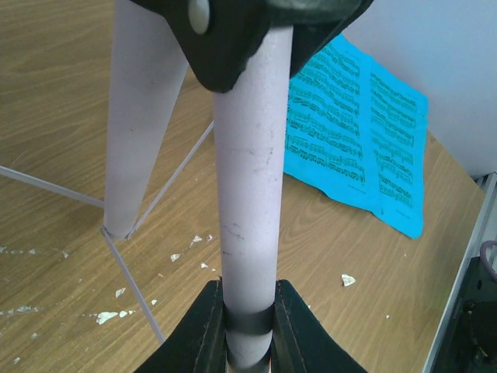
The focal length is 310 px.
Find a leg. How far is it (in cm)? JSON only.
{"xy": [251, 112], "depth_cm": 5.5}
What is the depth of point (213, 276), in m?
0.264
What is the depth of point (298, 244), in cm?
31.1
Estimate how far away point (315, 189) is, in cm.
34.9
